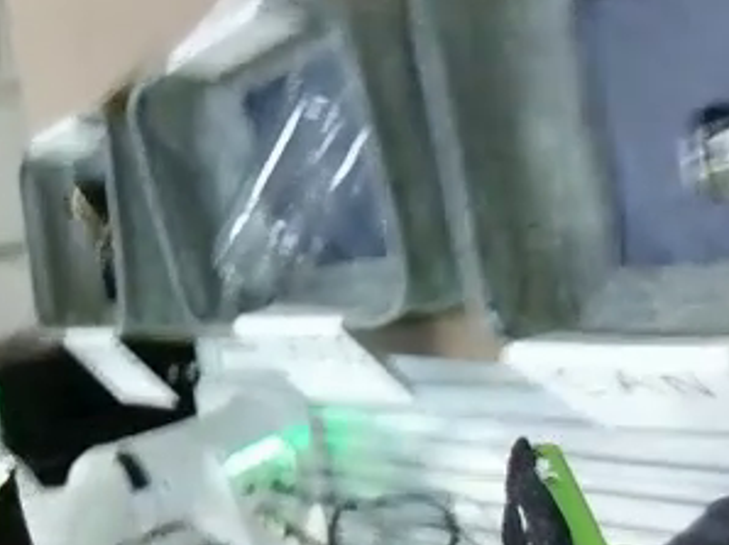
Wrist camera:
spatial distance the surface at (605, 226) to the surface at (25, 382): 123 centimetres
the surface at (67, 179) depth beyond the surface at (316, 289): 19 centimetres
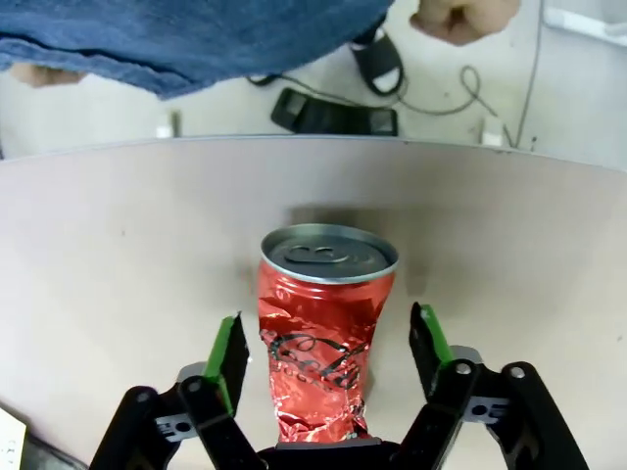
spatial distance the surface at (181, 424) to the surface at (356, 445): 5 centimetres
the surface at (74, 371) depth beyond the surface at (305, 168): 11 centimetres
